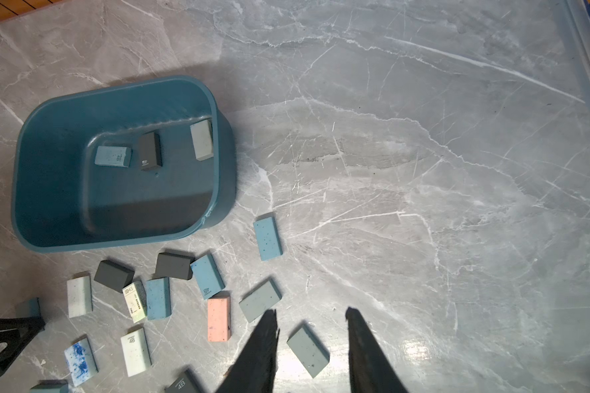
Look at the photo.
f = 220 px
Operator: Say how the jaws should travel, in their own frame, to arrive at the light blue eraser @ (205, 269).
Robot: 0.13 meters left, then 0.11 meters down, then 0.14 meters forward
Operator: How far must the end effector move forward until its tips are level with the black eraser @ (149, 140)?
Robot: roughly 0.23 meters
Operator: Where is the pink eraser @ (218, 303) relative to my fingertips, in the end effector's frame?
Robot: 0.11 meters left, then 0.14 meters down, then 0.12 meters forward
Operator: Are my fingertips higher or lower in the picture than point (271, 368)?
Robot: higher
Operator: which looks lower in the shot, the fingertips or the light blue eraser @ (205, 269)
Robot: the fingertips
